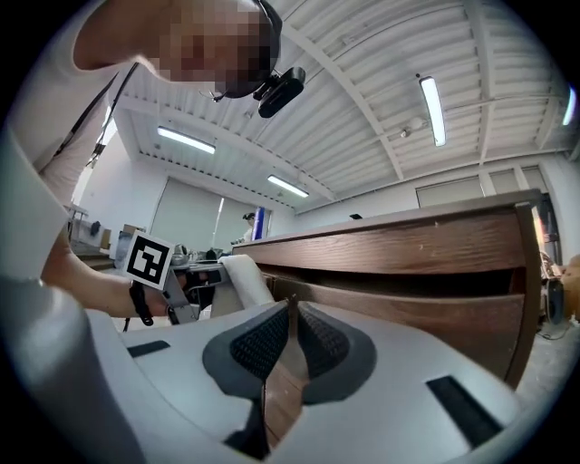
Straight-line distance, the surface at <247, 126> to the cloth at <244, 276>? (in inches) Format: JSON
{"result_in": 111.1}

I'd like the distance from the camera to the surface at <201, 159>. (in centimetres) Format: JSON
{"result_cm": 294.3}

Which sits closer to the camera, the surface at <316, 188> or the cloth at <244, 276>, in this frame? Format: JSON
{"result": "cloth at <244, 276>"}

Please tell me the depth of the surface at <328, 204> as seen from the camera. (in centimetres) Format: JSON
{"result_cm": 451.4}

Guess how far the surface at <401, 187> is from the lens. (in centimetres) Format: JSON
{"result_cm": 283.6}

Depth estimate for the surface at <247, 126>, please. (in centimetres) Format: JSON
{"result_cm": 205.8}

